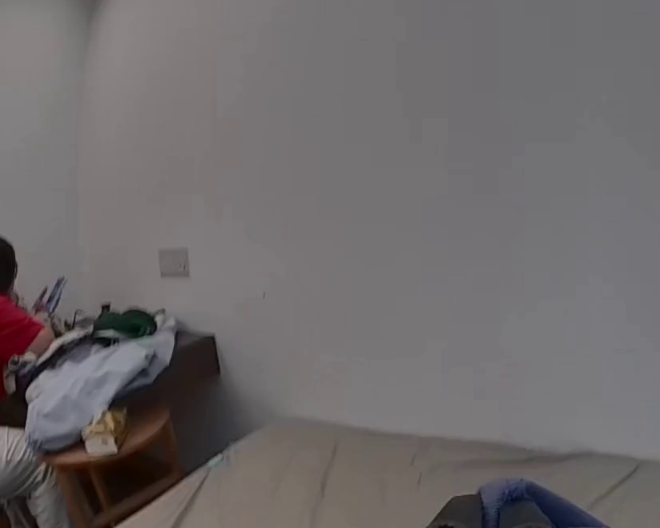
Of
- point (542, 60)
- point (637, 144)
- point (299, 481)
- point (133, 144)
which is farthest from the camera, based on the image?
point (133, 144)

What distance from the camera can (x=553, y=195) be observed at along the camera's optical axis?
914mm

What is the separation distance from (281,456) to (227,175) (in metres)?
0.84

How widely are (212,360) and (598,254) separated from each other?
1248mm

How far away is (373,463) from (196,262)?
90.2 cm

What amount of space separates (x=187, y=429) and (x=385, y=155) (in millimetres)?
1124

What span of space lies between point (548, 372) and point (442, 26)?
893mm

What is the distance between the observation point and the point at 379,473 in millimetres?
1022

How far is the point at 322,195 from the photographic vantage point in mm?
1254

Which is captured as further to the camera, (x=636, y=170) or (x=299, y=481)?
(x=299, y=481)

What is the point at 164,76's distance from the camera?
1.62m

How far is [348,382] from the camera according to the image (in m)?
1.28

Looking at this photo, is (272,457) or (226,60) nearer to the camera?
(272,457)

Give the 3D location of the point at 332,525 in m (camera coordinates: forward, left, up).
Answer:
(0.843, 0.028, -0.525)

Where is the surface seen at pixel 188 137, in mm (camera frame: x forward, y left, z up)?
(1549, 510, 428)

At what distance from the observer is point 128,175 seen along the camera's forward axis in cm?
177.5

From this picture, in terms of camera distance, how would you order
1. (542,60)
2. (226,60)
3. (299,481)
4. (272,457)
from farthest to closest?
(226,60) → (272,457) → (299,481) → (542,60)

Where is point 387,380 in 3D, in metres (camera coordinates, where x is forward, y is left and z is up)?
(1.205, -0.146, -0.313)

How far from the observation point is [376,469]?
104.0 cm

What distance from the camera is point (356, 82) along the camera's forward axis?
3.833 feet

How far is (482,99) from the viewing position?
0.98 metres

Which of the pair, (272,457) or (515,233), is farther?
(272,457)

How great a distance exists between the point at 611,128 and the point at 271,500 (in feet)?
3.70
